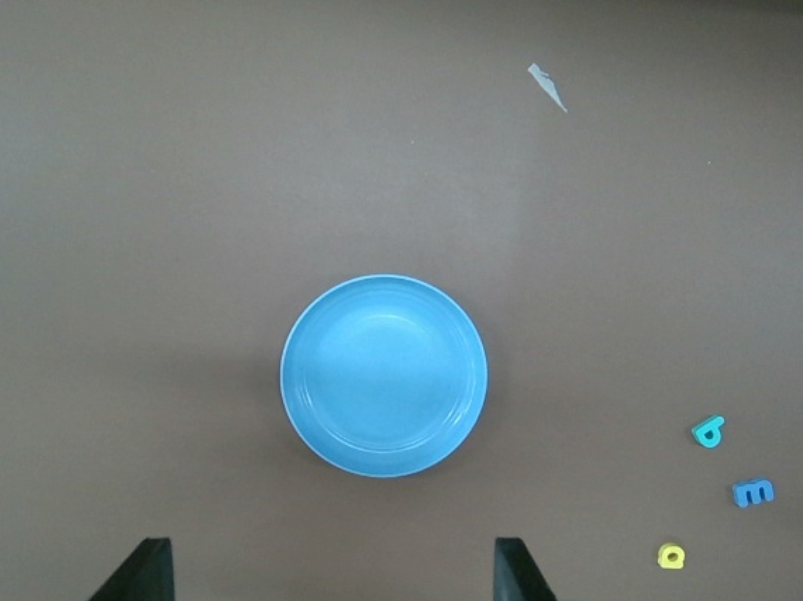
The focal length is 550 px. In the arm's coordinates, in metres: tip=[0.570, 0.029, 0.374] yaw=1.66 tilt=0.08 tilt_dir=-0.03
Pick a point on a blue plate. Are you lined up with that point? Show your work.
Blue plate: at (385, 359)
Going straight down, the gripper lands at: (362, 345)
Gap right in the picture ≈ 0.022 m
Gap up in the picture ≈ -0.015 m
Picture right, in the arm's axes = (cos(yaw), sin(yaw)) = (cos(1.66), sin(1.66)) = (-0.089, 0.996)
Picture up, in the arm's axes = (-sin(yaw), cos(yaw)) = (-0.996, -0.089)
Move = gap right * picture right + gap up * picture up = 0.022 * (-0.089, 0.996) + (-0.015) * (-0.996, -0.089) = (0.013, 0.023) m
New position = tip + move = (0.570, 0.029) + (0.013, 0.023) = (0.583, 0.052) m
Distance to move = sqrt(0.013^2 + 0.023^2) = 0.026 m
Lined up (within 0.02 m)? 0.026 >= 0.02, so no
